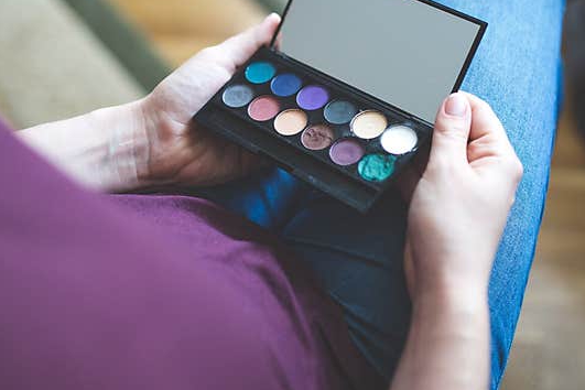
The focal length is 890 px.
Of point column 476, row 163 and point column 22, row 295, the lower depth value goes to point column 22, row 295.
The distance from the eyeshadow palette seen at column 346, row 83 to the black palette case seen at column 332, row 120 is 2.6 centimeters.
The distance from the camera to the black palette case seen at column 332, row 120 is 49.9 centimeters.
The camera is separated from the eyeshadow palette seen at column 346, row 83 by 50.9 centimeters.
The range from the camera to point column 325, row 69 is 51.2 centimeters.
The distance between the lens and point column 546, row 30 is 53.8 centimeters.
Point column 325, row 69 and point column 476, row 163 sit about 11.6 centimeters from each other.
